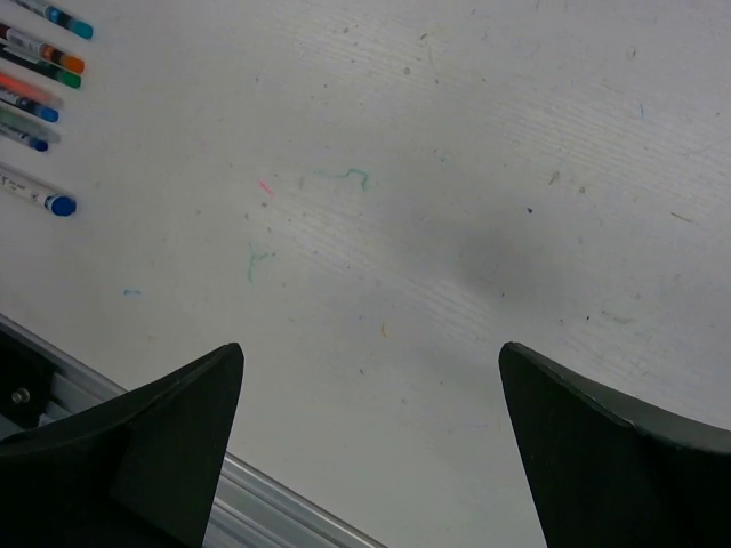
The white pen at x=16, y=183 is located thirty-four centimetres from the end effector's fingertips.
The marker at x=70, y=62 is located thirty centimetres from the end effector's fingertips.
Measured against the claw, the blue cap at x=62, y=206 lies left.
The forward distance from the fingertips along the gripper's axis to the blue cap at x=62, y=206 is sixteen centimetres.
